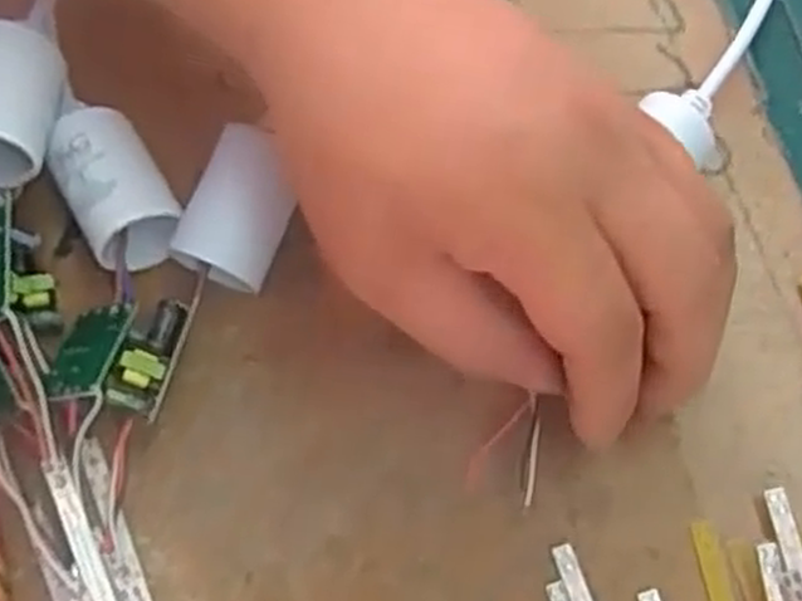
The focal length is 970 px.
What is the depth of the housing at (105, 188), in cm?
29.5
